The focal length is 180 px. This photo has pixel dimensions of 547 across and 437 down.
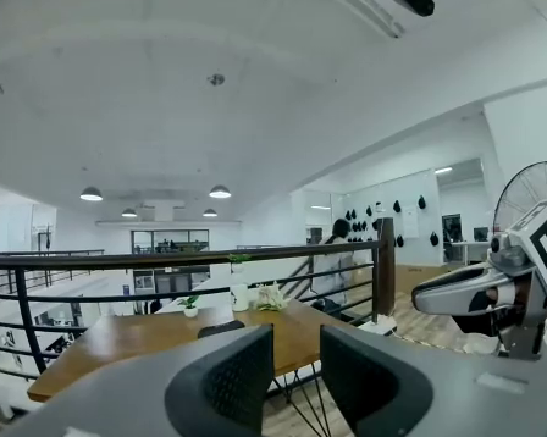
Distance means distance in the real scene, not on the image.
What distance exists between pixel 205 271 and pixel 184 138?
4313 mm

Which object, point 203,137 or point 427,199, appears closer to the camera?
point 427,199

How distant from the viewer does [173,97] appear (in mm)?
2522

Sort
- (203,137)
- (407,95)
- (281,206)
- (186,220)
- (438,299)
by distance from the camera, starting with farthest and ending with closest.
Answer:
(186,220), (281,206), (203,137), (407,95), (438,299)

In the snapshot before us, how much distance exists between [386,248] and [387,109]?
159.7cm

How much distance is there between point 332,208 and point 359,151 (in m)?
2.705

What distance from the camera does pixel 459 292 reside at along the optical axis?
0.112 meters

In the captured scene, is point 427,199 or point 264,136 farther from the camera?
point 264,136

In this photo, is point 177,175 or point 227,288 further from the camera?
point 177,175

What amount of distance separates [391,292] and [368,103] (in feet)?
7.603

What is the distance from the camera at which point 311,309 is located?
2.490 feet

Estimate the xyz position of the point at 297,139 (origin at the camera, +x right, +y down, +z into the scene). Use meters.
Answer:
(0.412, -1.456, 3.268)

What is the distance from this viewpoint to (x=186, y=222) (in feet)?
19.776

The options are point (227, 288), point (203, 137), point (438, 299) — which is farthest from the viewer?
point (203, 137)

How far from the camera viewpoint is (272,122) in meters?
3.339

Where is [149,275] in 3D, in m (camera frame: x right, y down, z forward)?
(-4.232, 1.810, 5.551)

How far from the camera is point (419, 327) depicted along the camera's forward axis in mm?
1422

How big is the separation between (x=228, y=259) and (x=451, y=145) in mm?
4012

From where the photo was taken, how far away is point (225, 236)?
6508 mm

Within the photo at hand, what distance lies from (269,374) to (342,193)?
5135 mm

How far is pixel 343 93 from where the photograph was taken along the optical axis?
7.616 feet

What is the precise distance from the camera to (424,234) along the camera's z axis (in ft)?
9.082

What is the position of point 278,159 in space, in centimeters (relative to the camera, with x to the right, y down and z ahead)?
(10.1, -124.0, 379.9)
